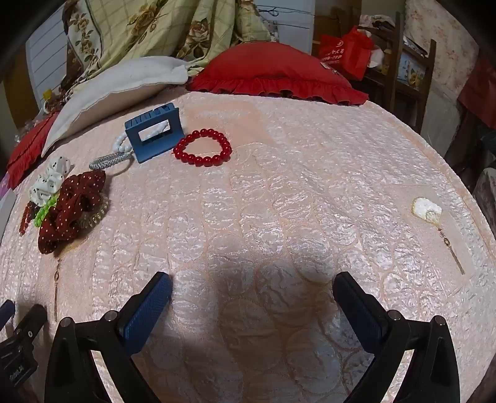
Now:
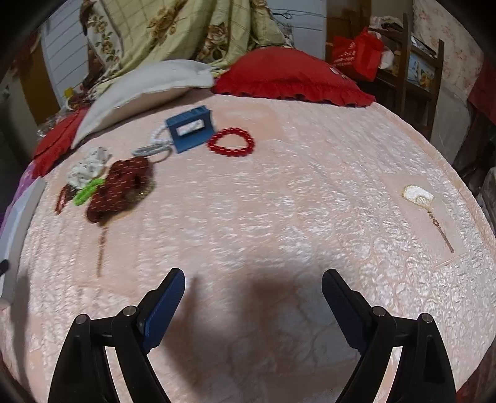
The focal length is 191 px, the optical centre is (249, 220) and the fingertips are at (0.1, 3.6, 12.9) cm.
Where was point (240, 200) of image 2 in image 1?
[210, 229]
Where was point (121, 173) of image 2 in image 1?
[71, 192]
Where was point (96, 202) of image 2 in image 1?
[44, 230]
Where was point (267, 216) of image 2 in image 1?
[245, 254]
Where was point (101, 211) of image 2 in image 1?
[51, 241]
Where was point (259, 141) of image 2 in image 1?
[237, 145]
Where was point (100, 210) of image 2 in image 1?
[50, 239]
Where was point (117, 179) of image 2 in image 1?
[67, 201]
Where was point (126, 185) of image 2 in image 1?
[73, 209]
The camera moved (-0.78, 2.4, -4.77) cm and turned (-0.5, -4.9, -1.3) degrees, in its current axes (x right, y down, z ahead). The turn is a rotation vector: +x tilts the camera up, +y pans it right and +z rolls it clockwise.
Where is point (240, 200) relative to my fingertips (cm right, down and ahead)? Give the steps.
In image 1: (210, 229)
Lens distortion: small
With the camera's turn undone = (210, 229) rotated by (0.5, 4.9, 1.3) degrees = (227, 227)
Disparity in y = 227 − 200 = 27 px
Pixels from centre = 227 − 220 = 7 px
Depth = (focal length × move down − pixels from centre × move ahead) / disparity = (191 × 2.4 − 7 × (-4.77)) / 27 = (458.4 − (-33.39)) / 27 = 491.79 / 27 = 18.2 cm
Right of the camera = (x − centre x) × depth / focal length = (240 − 249) × 18.2 / 191 = -0.9 cm
Down from the camera = (y − centre y) × depth / focal length = (200 − 220) × 18.2 / 191 = -1.9 cm
Offset = (right, down, depth) − fingertips = (-0.9, -1.9, 18.2) − (0.1, 3.6, 12.9) = (-1.0, -5.5, 5.3) cm
Between the fingers? no
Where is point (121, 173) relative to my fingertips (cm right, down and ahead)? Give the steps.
In image 1: (71, 192)
Lens distortion: too large to triangulate
Depth by eye ≈ 18.6 cm
Right of the camera ≈ -15.2 cm
Down from the camera ≈ -5.6 cm
Offset = (right, down, depth) − fingertips = (-15.2, -5.6, 18.6) − (0.1, 3.6, 12.9) = (-15.3, -9.2, 5.7) cm
Between the fingers? no
